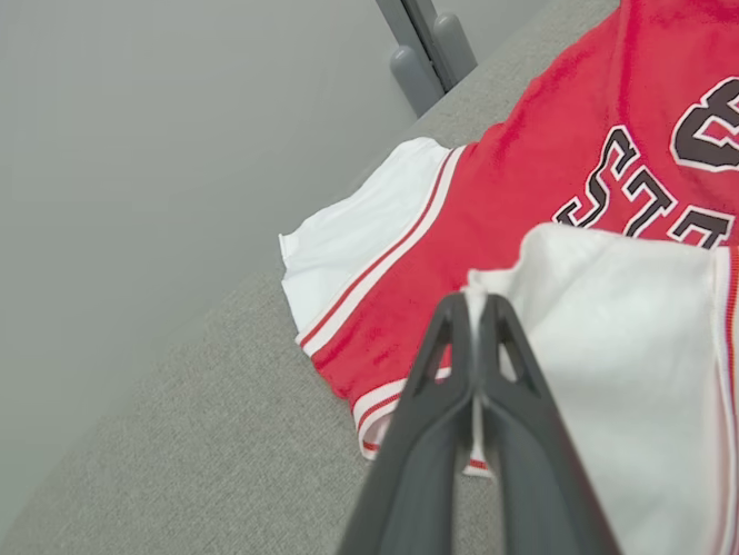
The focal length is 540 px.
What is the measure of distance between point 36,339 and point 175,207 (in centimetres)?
19.7

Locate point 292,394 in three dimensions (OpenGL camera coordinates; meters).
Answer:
(-0.040, -0.063, -0.308)

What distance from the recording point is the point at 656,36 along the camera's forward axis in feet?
0.953

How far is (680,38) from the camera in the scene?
28.0 cm

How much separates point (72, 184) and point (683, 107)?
543mm

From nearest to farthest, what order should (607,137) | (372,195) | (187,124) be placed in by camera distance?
(607,137)
(372,195)
(187,124)

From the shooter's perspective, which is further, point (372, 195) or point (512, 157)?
point (372, 195)

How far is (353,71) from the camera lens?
64.5cm

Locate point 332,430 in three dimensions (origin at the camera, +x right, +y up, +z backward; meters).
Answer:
(-0.017, -0.076, -0.279)

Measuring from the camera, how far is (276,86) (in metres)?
0.612

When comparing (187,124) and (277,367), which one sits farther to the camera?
(187,124)

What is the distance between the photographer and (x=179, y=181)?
24.46 inches

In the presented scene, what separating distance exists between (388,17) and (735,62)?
45.1cm

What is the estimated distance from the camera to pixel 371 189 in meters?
0.368

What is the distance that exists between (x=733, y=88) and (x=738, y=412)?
0.619 ft

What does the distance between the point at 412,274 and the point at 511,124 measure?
0.350 feet

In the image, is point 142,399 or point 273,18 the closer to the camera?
point 142,399

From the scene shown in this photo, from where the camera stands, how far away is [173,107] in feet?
1.899

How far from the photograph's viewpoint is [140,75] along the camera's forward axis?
550mm

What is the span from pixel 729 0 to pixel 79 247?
1.996 feet

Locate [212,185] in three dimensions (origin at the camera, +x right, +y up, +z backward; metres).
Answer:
(-0.167, 0.101, -0.639)

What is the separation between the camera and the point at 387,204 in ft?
1.122

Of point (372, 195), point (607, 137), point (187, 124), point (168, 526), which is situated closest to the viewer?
point (607, 137)
